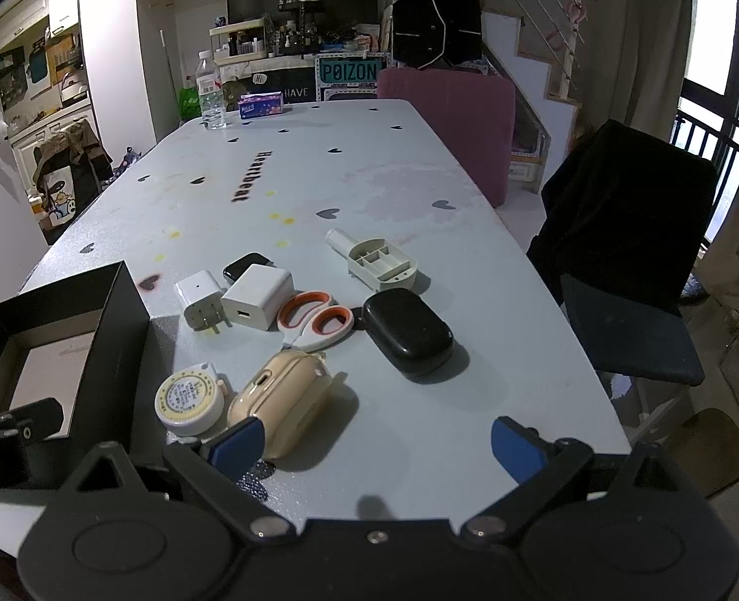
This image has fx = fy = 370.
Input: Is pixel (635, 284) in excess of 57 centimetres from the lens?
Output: yes
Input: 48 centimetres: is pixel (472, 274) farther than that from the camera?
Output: no
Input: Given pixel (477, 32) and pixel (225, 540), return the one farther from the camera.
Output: pixel (477, 32)
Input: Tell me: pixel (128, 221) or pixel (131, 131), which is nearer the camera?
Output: pixel (128, 221)
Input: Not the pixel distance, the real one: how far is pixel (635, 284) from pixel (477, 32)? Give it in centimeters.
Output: 150.7 centimetres
